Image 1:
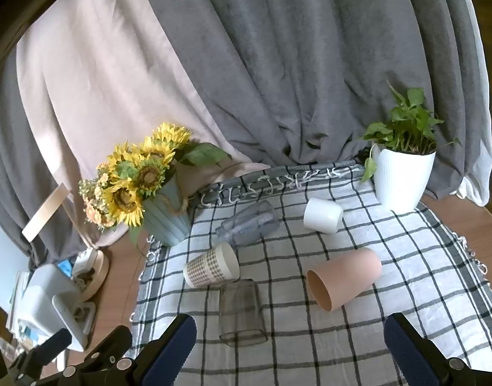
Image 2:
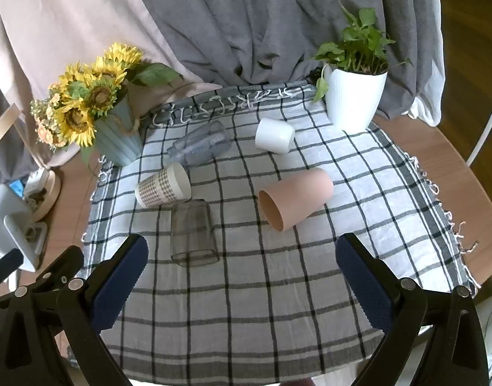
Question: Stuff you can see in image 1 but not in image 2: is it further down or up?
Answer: Up

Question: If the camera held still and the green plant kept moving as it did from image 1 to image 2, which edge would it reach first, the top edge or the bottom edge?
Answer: The top edge

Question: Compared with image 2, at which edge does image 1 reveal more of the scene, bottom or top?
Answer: Top

